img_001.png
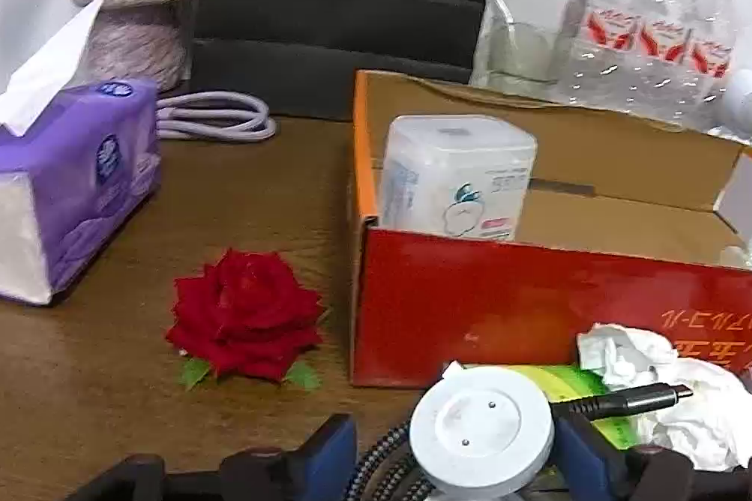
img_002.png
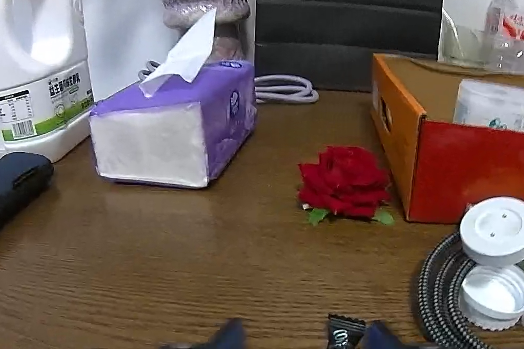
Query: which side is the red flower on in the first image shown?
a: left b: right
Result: a
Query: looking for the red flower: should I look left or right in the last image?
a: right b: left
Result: a
